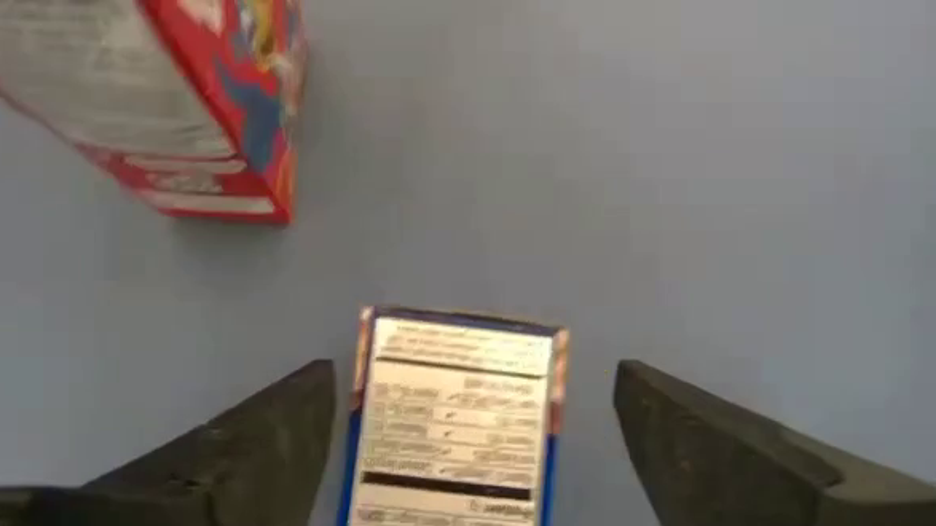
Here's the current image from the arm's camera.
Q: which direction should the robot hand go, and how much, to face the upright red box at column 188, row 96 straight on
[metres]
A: 0.055 left; 0.057 up
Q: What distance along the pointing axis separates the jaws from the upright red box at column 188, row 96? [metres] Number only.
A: 0.006
